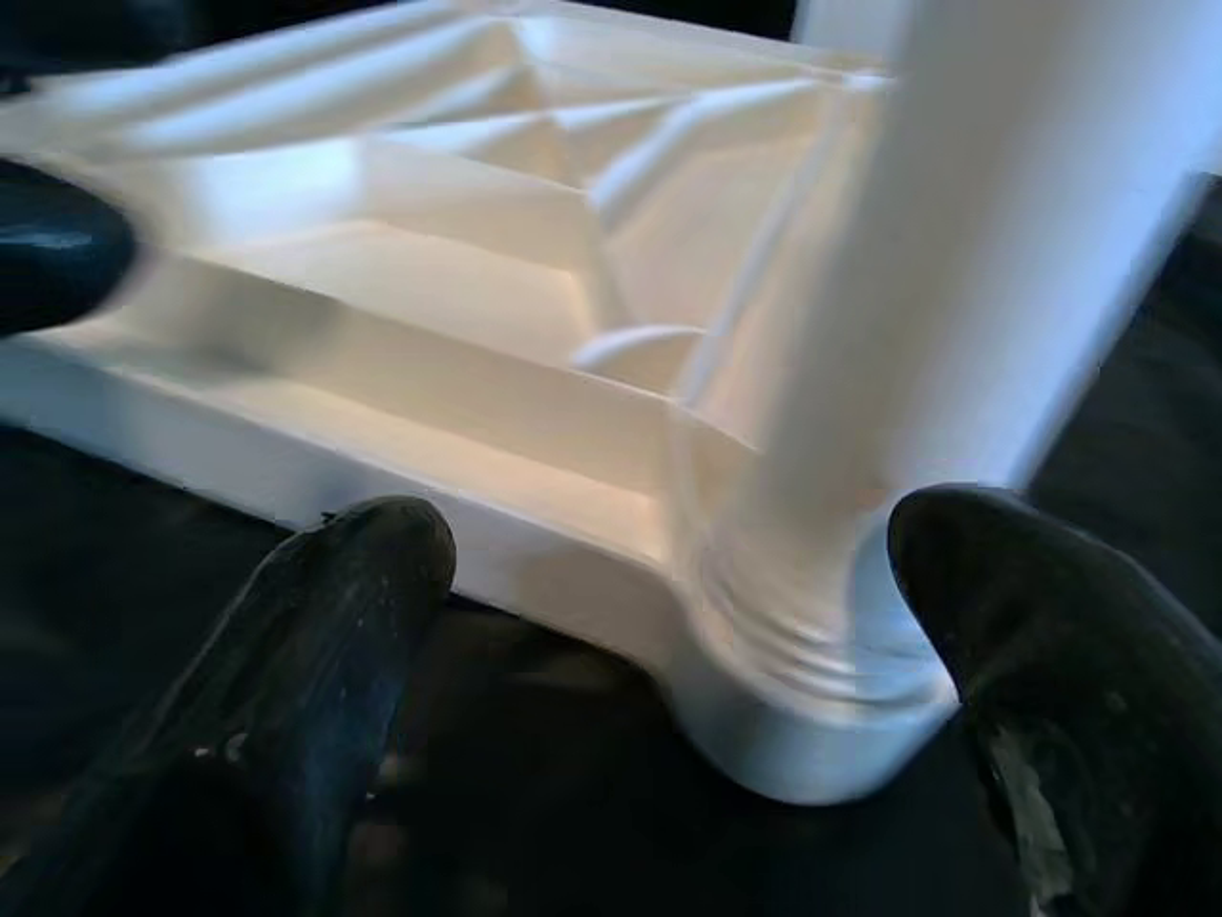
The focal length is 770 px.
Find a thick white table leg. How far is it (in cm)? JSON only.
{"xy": [1051, 128], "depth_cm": 8.1}
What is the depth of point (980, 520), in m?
0.084
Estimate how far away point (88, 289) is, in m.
0.124
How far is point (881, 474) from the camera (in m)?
0.106
